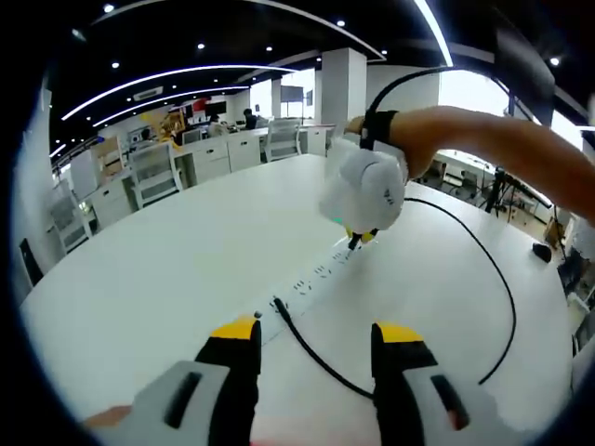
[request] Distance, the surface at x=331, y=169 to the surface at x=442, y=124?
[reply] 0.4ft.
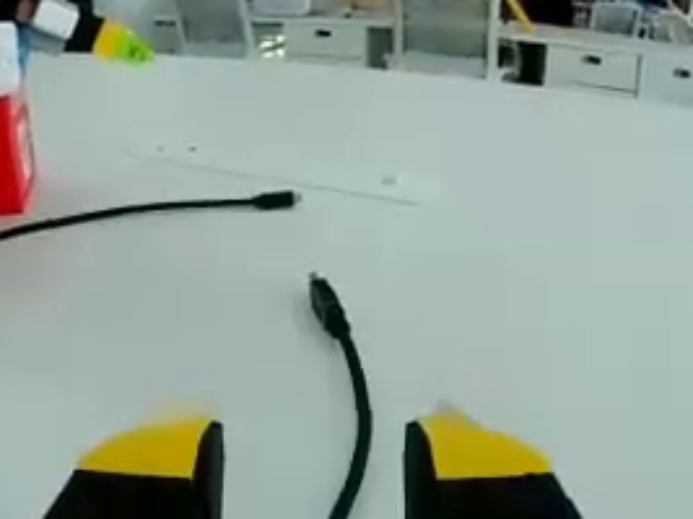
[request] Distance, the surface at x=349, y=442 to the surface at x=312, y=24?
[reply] 7.7ft.
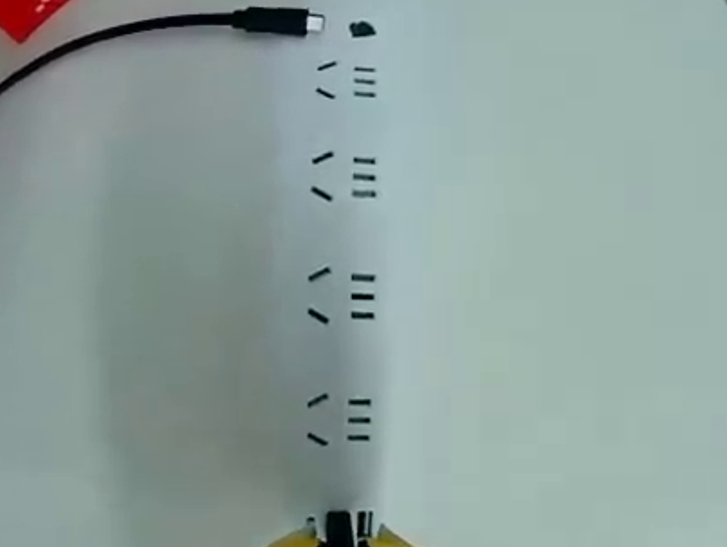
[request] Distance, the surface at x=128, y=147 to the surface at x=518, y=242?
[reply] 0.5ft.
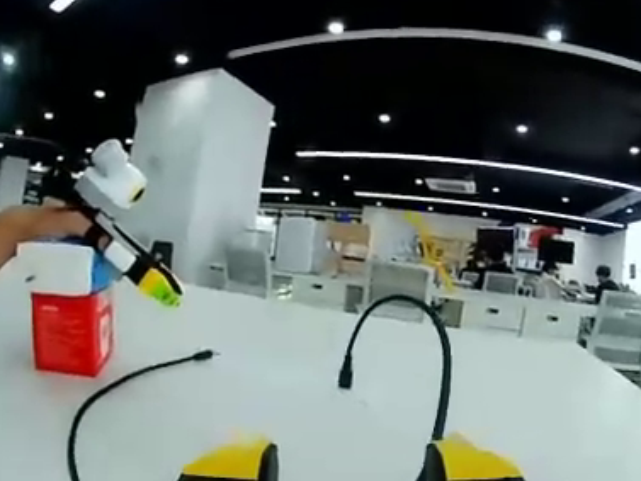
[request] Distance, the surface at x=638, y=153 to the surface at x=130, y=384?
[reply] 18.1ft.
